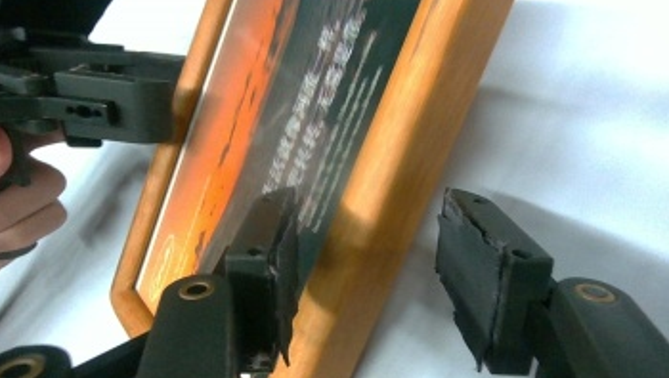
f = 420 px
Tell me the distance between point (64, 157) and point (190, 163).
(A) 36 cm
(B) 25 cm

(B)

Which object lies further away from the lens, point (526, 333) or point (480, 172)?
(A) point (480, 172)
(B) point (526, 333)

(A)

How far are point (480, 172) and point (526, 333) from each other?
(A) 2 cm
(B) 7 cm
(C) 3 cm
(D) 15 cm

(B)

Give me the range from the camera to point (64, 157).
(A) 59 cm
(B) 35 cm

(B)

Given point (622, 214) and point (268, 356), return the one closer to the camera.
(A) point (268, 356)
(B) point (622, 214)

(A)

